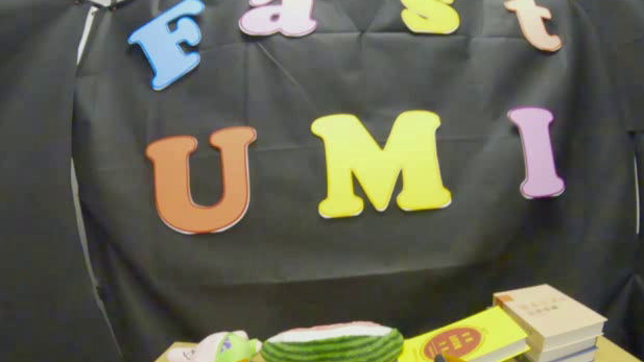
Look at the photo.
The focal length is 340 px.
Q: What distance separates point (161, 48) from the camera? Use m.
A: It's 0.982 m away.
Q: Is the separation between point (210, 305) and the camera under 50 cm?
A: no
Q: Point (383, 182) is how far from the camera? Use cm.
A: Roughly 89.4 cm.
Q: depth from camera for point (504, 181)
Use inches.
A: Its depth is about 34.3 in.
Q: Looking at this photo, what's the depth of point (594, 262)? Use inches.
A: Somewhere near 33.0 in.
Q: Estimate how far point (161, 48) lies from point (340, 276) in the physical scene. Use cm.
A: Around 104.1 cm, point to point.
